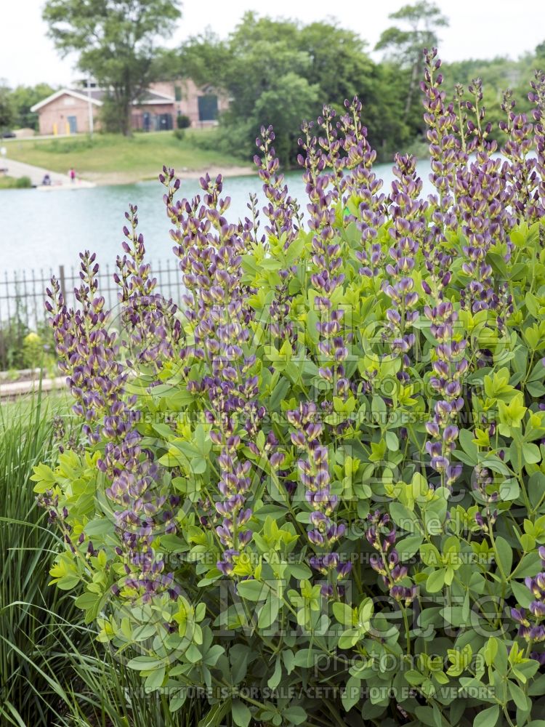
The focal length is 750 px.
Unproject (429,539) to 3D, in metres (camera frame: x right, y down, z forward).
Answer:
(0.43, 0.48, 2.04)

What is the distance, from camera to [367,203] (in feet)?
8.95

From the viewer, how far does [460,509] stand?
6.79ft

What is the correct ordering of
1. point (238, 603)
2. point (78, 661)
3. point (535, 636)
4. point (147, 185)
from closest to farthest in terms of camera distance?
point (535, 636), point (238, 603), point (78, 661), point (147, 185)

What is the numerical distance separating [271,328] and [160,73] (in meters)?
73.0

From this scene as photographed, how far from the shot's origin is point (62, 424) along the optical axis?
3.09m

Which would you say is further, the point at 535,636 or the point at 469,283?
the point at 469,283

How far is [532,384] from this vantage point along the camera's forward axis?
2.36 m

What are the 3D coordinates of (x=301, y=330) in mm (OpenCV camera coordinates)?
(96, -110, 2508)

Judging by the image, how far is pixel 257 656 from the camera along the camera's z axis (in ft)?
7.68

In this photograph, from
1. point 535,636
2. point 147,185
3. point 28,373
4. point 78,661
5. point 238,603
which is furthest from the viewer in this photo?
point 147,185

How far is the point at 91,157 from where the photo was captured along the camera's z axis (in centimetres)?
6988

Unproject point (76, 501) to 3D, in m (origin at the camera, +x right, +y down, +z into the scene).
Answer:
(-0.65, 0.46, 2.50)

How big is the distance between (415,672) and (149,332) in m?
1.36

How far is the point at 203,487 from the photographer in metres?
2.24

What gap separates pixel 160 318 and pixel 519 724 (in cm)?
170

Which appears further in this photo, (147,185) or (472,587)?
(147,185)

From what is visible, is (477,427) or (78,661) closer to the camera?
(477,427)

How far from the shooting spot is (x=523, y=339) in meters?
2.49

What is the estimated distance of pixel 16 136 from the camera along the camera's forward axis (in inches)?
3004

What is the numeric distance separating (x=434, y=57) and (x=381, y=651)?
7.18 feet

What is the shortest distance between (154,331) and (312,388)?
1.97ft

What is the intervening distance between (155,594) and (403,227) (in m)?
1.39
